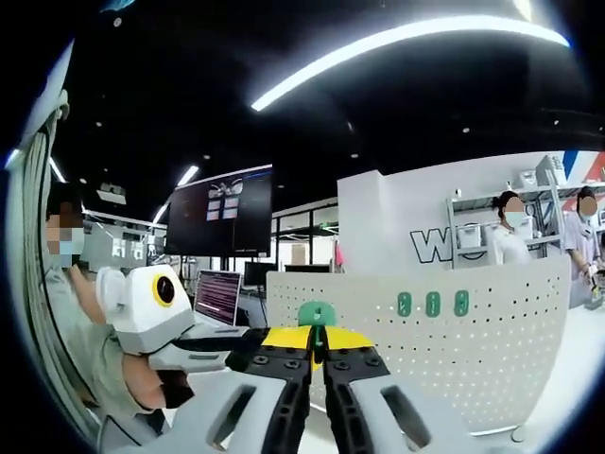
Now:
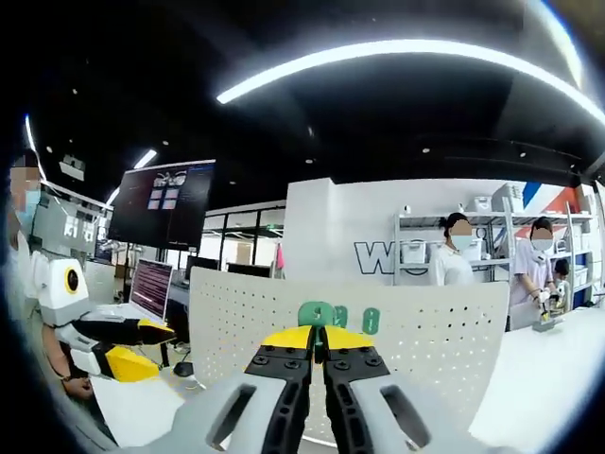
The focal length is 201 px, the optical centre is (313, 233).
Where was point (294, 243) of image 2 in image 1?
[351, 239]
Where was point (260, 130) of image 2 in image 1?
[300, 131]
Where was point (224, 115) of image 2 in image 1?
[259, 124]
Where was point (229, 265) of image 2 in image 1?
[286, 267]
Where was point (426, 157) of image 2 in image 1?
[467, 137]
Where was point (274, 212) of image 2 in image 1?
[326, 210]
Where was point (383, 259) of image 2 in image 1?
[440, 246]
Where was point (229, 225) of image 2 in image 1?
[281, 228]
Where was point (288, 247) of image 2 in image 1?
[345, 243]
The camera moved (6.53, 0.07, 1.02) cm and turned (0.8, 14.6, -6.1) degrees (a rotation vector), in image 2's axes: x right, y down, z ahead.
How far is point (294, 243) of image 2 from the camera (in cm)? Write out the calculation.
In image 1: (351, 239)
Lens distortion: small
Without the rotation = (351, 239) rotated by (-0.8, -14.6, 6.1) degrees = (298, 243)
Parallax in x = 298 - 294 = 4 px, too small to triangulate
Estimated depth ~ 294.5 cm
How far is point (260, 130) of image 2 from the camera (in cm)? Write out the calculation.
In image 1: (300, 131)
Lens distortion: too large to triangulate
Estimated depth ~ 232.7 cm
